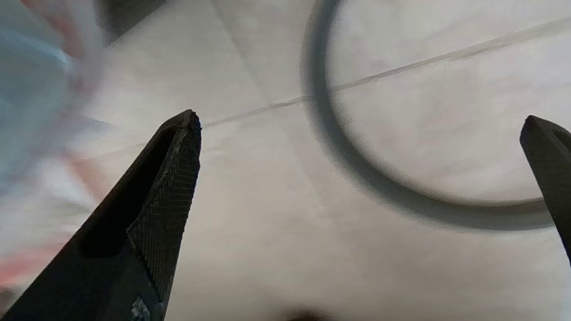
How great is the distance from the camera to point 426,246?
38.4 centimetres

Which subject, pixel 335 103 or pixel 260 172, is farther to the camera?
pixel 260 172

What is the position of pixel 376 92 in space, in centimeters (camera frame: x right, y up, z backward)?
(6.8, 5.1, -30.3)

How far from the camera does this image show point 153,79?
0.369 m

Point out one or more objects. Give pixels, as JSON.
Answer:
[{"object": "ring", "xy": [467, 214]}]

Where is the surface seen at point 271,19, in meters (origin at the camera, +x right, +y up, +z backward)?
(-0.010, 0.102, -0.298)

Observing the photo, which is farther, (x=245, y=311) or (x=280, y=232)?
(x=245, y=311)

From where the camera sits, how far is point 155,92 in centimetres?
37.8

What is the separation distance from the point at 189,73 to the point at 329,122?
124 mm

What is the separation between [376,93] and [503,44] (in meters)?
0.092

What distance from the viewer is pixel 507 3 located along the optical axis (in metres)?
0.236

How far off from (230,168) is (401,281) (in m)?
0.210

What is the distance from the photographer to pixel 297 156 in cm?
36.8

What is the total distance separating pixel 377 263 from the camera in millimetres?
420

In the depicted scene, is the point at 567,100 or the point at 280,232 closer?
the point at 567,100

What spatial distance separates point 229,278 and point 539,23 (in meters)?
0.429

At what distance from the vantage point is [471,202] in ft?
1.100

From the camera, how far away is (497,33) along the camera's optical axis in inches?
9.77
